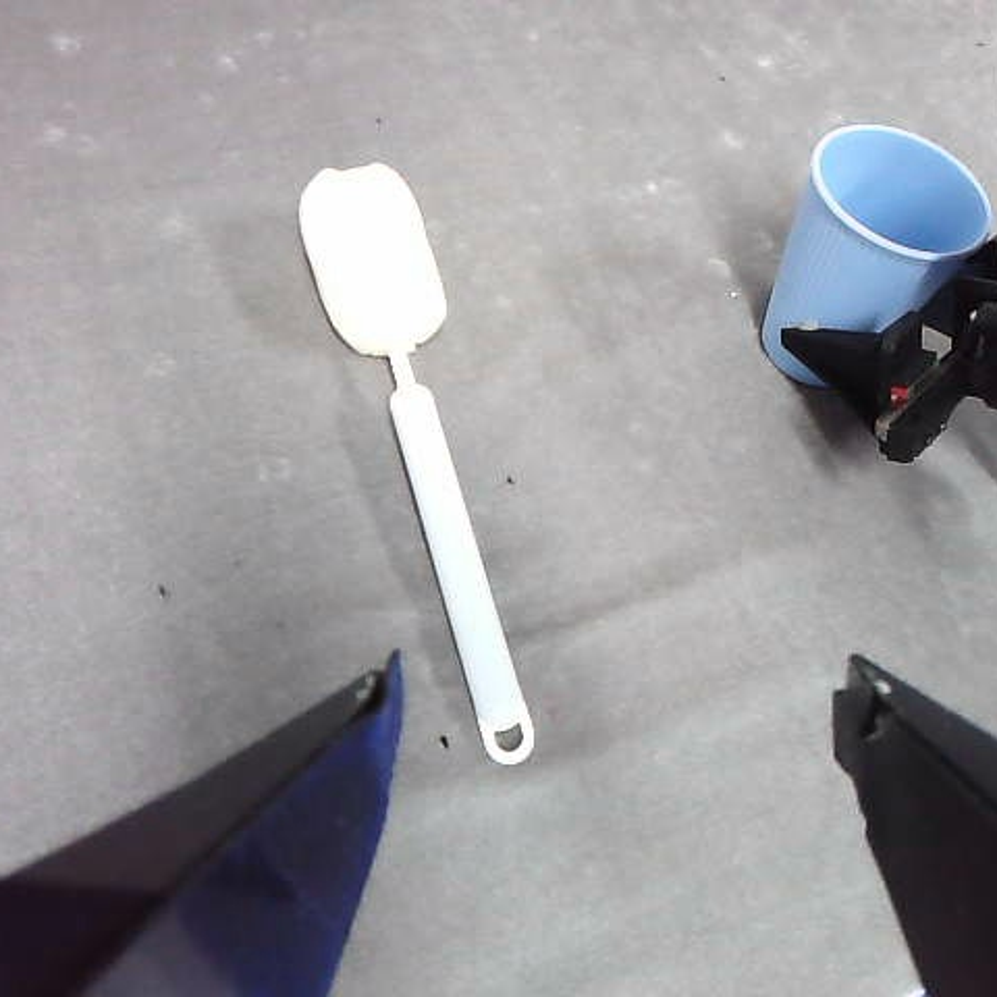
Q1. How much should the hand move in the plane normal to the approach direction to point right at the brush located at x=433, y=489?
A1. You'd move 8.0 cm to the left and 6.1 cm down.

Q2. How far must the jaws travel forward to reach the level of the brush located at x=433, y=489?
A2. The brush located at x=433, y=489: 26.1 cm.

